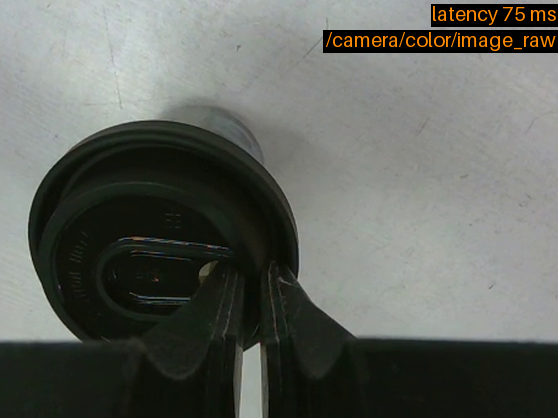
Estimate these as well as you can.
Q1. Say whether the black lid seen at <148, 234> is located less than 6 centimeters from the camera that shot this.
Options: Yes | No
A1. No

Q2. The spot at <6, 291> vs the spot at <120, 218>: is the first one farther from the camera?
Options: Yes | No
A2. Yes

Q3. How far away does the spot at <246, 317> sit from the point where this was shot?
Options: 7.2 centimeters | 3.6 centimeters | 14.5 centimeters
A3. 14.5 centimeters

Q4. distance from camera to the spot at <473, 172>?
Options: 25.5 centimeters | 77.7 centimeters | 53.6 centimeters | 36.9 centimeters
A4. 25.5 centimeters

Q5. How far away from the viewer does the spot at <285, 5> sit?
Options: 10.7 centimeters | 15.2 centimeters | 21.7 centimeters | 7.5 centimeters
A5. 21.7 centimeters

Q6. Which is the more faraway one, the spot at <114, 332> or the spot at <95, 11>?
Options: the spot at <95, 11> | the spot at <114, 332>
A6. the spot at <95, 11>

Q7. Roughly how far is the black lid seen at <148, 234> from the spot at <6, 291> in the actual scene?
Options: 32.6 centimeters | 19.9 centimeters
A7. 19.9 centimeters

